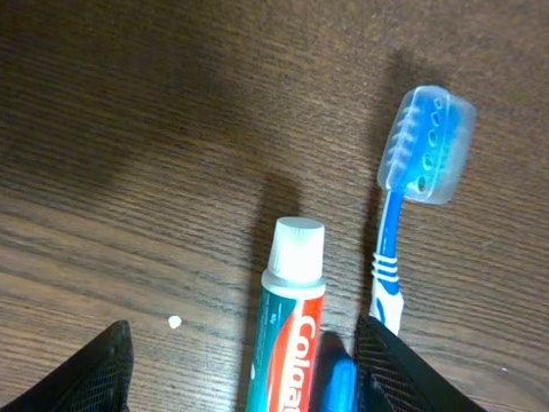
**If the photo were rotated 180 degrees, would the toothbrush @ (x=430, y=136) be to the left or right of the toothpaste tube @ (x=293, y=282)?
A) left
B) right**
A)

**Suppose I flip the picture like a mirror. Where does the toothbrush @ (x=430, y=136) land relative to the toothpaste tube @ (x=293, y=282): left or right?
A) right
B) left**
B)

